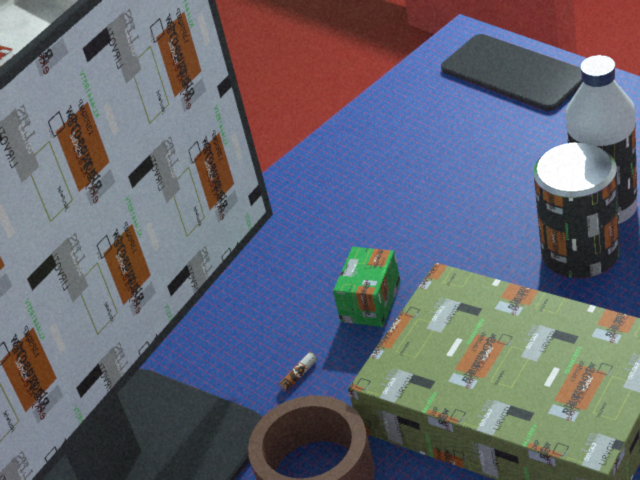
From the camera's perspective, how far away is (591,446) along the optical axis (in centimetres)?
106.5

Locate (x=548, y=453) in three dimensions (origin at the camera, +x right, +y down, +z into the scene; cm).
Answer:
(17.9, 16.7, 106.8)

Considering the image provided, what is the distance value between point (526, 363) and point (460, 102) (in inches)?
17.78

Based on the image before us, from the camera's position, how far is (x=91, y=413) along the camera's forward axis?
3.665 feet

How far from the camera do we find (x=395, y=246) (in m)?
1.359

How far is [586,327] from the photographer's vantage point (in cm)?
115.7

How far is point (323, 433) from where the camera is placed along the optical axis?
46.66 inches

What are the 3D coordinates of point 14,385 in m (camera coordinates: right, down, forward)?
(-0.230, 0.109, 1.028)

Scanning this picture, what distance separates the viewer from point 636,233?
1.312 m

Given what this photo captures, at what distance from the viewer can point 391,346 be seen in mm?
1181

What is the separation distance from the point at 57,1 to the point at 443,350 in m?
1.652

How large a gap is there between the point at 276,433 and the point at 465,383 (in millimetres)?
167

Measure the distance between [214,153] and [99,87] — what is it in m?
0.169

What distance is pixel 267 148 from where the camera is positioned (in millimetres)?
2898

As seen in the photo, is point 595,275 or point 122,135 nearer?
point 122,135

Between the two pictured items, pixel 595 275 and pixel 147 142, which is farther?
pixel 595 275
